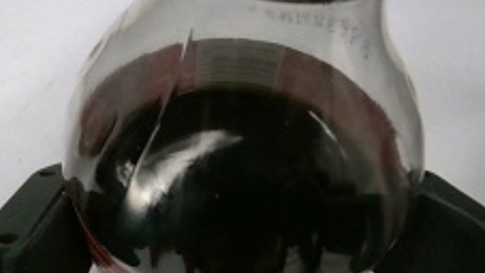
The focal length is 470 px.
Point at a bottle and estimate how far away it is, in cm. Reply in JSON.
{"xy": [244, 156], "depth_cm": 6.7}
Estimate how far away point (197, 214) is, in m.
0.07
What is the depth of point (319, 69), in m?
0.07
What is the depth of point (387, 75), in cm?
7.2
